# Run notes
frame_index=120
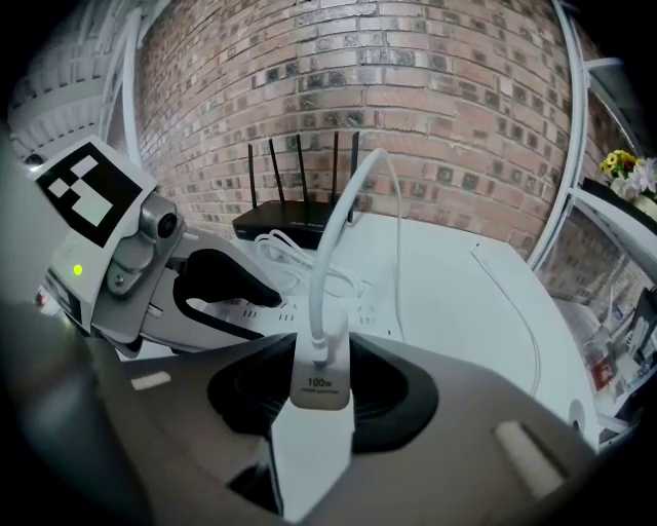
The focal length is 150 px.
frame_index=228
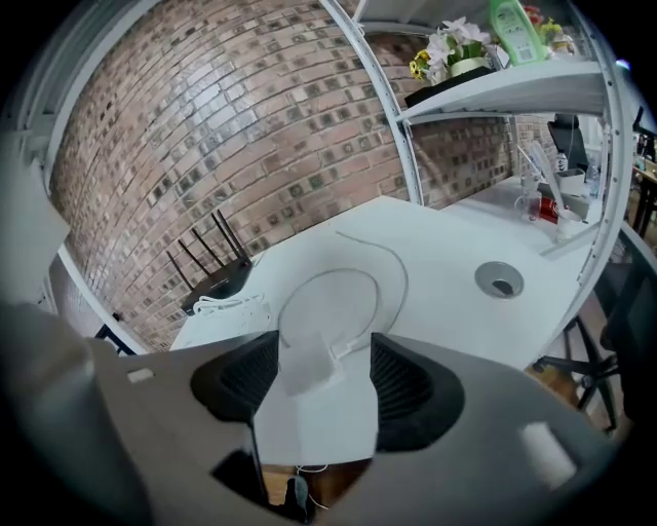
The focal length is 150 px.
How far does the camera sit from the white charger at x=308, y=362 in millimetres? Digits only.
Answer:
162
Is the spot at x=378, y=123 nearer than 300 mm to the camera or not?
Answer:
no
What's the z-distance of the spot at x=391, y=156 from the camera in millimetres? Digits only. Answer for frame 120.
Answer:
352
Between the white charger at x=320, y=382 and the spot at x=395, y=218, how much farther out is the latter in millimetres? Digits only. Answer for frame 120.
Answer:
358
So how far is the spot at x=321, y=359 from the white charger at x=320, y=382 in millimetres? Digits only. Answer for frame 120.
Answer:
15
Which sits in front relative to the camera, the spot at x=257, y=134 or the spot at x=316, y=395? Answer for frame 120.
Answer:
spot at x=316, y=395
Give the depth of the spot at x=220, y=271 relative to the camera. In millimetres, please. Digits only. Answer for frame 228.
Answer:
483
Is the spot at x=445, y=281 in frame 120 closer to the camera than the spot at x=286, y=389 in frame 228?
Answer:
no
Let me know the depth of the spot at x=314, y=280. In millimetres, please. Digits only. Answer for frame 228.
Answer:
293
